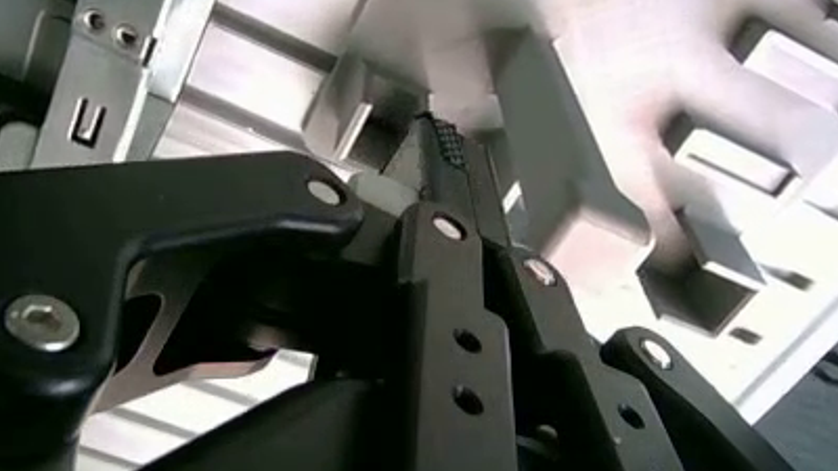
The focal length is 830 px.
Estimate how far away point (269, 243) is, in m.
0.11
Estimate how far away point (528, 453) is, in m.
0.10
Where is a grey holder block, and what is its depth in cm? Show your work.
Location: (700, 296)
Edge pixels: (676, 320), (732, 232)
Size in pixels = √((732 - 676)² + (320 - 232)²) = 104 px
Real size ≈ 4.8 cm
Depth = focal length · real size / size in pixels = 830 · 4.8 / 104 = 38.3 cm
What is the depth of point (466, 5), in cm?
33.0
